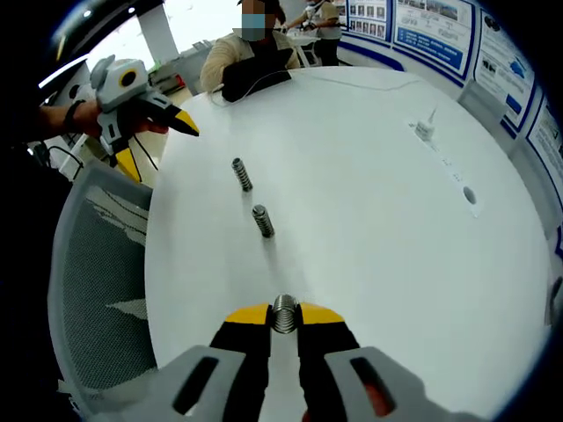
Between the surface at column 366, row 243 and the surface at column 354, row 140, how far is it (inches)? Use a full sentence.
Measured in 3D, the distance from the surface at column 354, row 140 to the surface at column 366, row 243 is 7.9 in.
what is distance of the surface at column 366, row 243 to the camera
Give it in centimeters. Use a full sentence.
The distance from the camera to the surface at column 366, row 243 is 21.3 cm.
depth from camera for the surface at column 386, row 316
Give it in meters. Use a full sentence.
In this image, the depth of the surface at column 386, row 316 is roughly 0.167 m.
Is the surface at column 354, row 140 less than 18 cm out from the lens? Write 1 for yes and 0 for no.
0
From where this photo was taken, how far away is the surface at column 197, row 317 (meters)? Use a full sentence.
The surface at column 197, row 317 is at a depth of 0.187 m.
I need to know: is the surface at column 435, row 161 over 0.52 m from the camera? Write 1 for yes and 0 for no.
0
